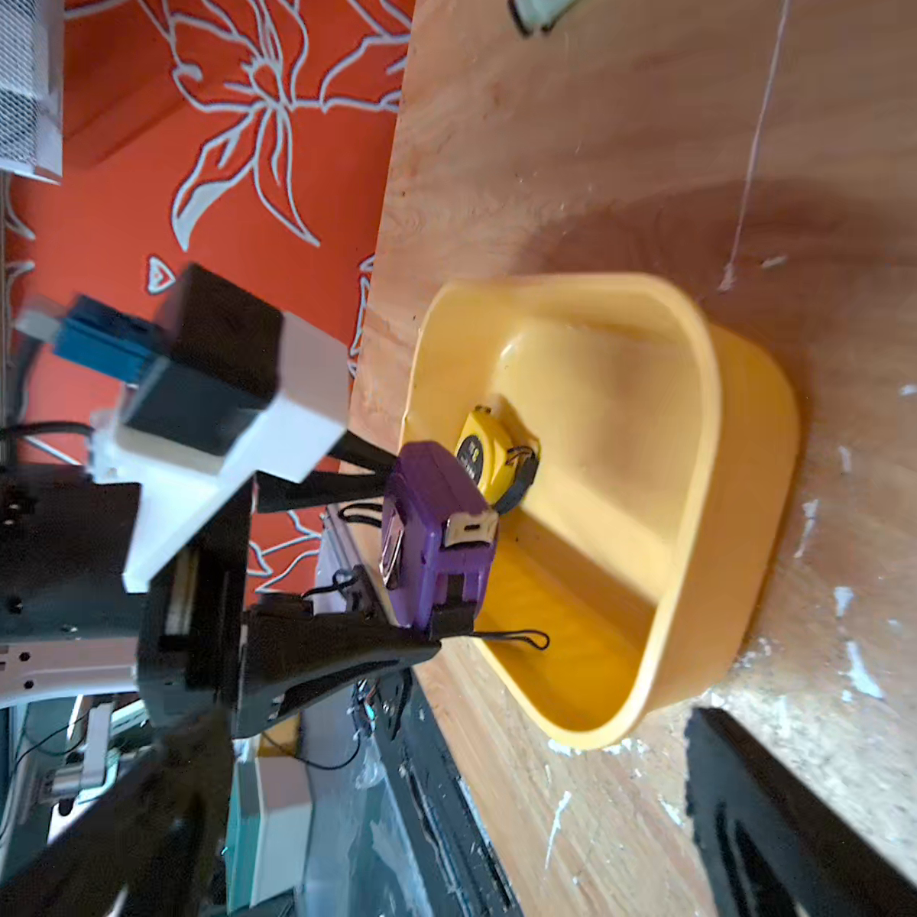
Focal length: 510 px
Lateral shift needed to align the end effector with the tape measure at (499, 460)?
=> Right by 1.8 centimeters.
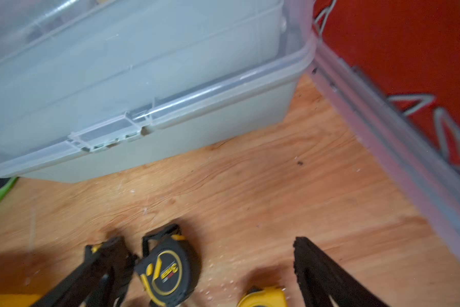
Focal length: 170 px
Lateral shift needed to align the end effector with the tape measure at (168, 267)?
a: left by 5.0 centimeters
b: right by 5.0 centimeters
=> a
